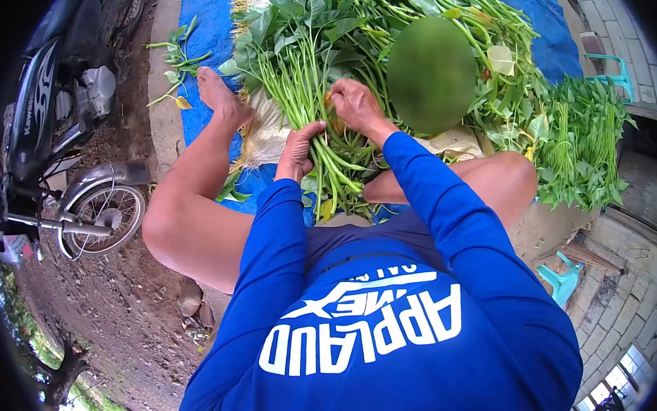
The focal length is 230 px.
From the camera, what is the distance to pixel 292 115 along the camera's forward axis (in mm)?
485

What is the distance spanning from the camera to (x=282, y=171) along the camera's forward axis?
1.485 feet

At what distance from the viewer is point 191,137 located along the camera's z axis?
0.629 m

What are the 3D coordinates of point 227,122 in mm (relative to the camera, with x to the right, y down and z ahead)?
(-259, -212, 517)

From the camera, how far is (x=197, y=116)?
0.611m

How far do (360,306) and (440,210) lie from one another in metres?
0.181

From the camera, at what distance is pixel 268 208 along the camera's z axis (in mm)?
395

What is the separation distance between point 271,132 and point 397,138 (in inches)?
15.69

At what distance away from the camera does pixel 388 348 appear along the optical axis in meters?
0.173

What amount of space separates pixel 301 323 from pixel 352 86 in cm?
40.8

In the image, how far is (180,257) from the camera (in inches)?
11.79

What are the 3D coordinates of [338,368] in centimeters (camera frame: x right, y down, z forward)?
(0.7, 15.2, 17.5)

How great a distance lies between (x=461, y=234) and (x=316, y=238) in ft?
0.957

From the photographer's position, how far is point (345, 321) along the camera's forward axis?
238 mm

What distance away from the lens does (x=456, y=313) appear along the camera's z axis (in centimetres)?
18.5

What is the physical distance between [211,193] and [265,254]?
0.168 meters

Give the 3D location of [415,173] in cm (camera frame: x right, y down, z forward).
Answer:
(13.9, -5.3, 35.0)

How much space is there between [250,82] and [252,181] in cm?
30.7
